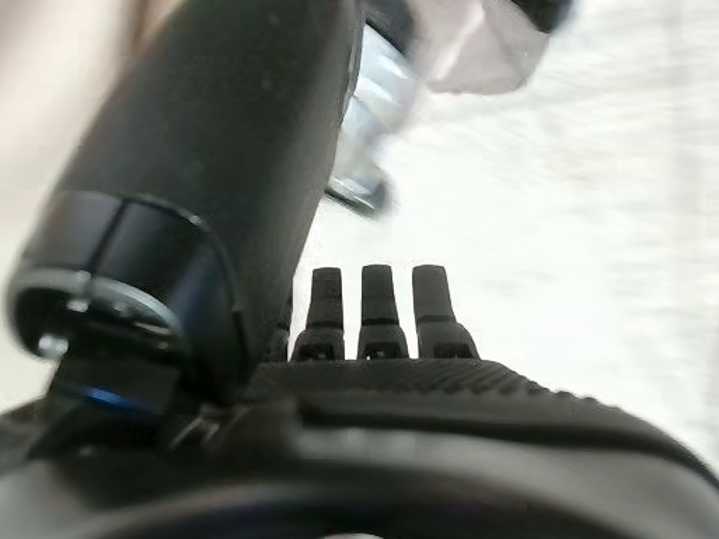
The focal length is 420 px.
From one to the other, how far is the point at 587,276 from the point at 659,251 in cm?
8.6

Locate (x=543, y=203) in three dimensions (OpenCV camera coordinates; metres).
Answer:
(0.239, -0.088, 0.583)

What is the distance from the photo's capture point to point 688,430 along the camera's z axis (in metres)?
0.569

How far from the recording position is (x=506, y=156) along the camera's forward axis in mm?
588

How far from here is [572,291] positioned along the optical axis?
579 millimetres

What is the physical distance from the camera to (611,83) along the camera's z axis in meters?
0.571

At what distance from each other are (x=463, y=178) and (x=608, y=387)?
0.323 metres

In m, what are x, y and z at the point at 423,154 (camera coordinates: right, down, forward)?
(0.090, -0.163, 0.602)

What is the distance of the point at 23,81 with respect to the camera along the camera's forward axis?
12.66 inches

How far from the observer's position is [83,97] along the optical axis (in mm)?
361

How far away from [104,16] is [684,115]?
26.61 inches

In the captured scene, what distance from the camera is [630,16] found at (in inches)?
22.32

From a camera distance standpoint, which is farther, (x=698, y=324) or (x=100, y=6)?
(x=698, y=324)

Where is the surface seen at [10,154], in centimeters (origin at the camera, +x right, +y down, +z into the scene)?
(-28.4, -9.4, 31.4)

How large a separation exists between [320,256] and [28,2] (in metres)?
0.427

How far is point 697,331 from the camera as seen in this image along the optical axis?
0.565 metres

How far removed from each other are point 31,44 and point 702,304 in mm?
772

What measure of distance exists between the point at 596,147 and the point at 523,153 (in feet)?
0.282

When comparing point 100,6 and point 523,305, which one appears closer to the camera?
point 100,6

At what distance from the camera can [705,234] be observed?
0.561 metres
